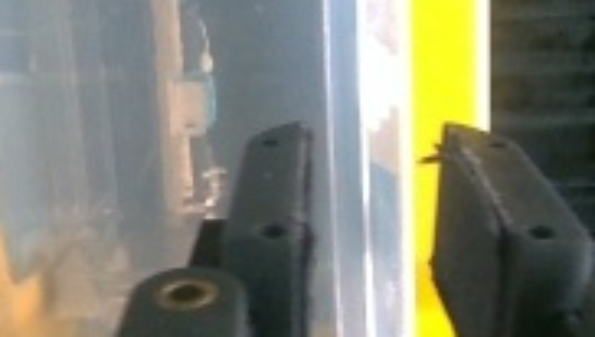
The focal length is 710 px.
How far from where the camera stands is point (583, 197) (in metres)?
2.04

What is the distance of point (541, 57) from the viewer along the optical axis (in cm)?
199.3

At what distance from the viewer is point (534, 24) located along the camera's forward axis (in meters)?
1.99

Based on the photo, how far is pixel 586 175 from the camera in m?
2.03
